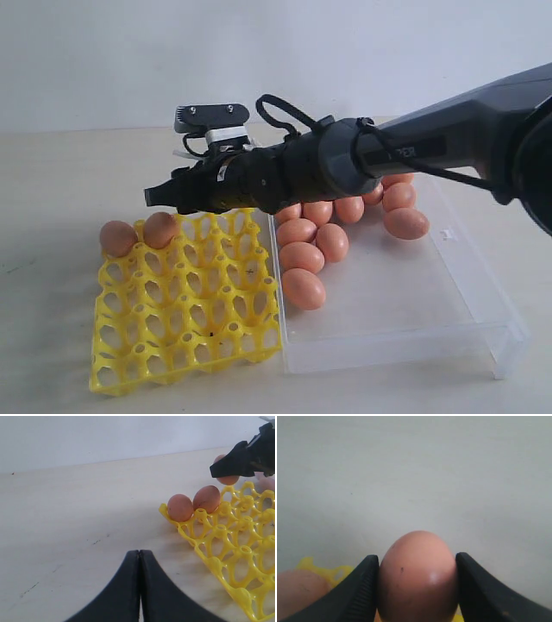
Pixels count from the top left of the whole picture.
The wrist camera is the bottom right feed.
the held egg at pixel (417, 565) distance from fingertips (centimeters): 2.5
